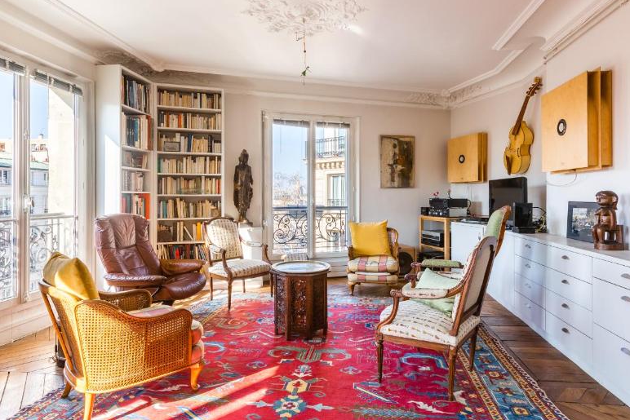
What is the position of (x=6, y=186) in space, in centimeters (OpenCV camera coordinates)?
(-278, -22, 335)

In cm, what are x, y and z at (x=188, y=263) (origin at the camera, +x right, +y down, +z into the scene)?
(-134, 56, 394)

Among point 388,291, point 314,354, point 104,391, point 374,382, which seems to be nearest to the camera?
point 104,391

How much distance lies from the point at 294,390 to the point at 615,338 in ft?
6.95

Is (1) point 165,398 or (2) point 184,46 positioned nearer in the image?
(1) point 165,398

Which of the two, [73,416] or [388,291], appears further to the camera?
[388,291]

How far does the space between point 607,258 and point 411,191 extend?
12.6ft

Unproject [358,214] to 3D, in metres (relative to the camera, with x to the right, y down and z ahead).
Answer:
(0.73, 0.07, 5.93)

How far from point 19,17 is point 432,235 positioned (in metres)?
5.51

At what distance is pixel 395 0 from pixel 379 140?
3.01 m

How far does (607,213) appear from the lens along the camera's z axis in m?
2.68

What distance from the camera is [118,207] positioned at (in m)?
4.22

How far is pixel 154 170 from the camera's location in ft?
16.0

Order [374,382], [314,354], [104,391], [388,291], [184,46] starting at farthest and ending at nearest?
[388,291], [184,46], [314,354], [374,382], [104,391]

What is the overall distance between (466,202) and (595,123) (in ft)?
8.64

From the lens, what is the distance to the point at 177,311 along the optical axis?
7.61ft

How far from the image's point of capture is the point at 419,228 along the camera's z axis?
240 inches

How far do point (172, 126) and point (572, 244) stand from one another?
4773 millimetres

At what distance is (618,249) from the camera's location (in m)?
2.63

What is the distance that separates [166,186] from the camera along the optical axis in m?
5.03

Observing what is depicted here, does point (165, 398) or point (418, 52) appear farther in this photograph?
point (418, 52)

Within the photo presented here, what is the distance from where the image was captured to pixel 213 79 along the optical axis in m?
5.22

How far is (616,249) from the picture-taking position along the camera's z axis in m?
2.63
